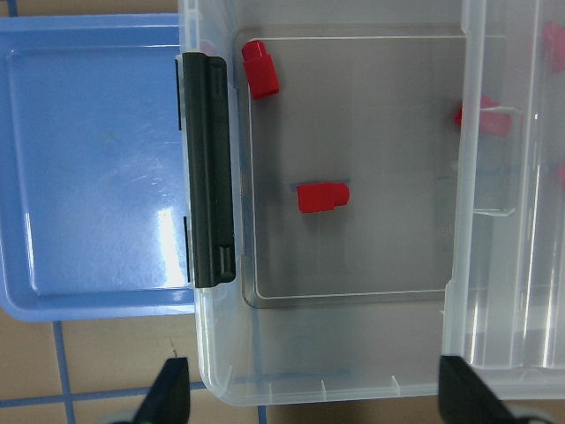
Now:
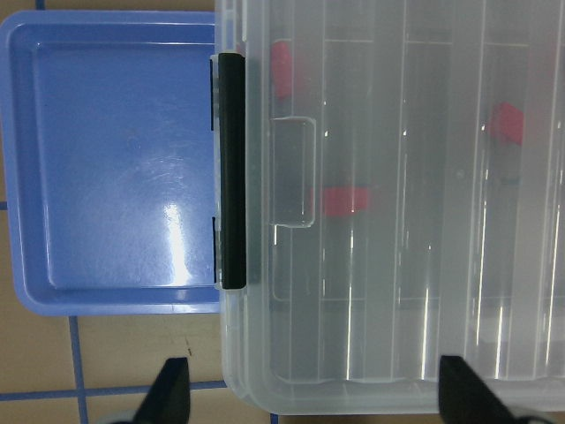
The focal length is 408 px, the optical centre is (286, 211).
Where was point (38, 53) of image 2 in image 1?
[12, 60]
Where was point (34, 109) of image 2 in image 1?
[11, 116]
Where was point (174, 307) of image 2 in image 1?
[157, 309]
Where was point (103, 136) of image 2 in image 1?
[81, 141]
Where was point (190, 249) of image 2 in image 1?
[171, 251]
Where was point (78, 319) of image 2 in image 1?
[62, 324]
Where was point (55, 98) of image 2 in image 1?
[31, 104]
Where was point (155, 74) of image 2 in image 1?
[130, 77]
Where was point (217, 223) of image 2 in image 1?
[188, 223]
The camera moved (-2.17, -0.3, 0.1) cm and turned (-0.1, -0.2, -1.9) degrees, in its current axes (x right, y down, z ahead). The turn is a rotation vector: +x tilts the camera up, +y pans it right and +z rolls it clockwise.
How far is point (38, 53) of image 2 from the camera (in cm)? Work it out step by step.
Same point in image 1: (12, 60)
Lens distortion: small
Corrected for the turn = (12, 60) rotated by (0.1, 0.2, 1.9) degrees = (19, 51)
Shift in x = 19 - 38 = -19 px
Pixels from centre = 19 - 286 = -267 px
Depth = (focal length × move right - pixels from centre × move ahead) / shift = (408 × (-2.17) - (-267) × 0.1) / (-19) = (-885.36 - (-26.7)) / (-19) = -858.66 / (-19) = 45.2 cm
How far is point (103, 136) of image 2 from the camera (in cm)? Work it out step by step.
Same point in image 1: (81, 141)
Lens distortion: small
Corrected for the turn = (81, 141) rotated by (0.1, 0.2, 1.9) degrees = (85, 134)
Shift in x = 85 - 103 = -18 px
Pixels from centre = 85 - 286 = -201 px
Depth = (focal length × move right - pixels from centre × move ahead) / shift = (408 × (-2.17) - (-201) × 0.1) / (-18) = (-885.36 - (-20.1)) / (-18) = -865.26 / (-18) = 48.1 cm
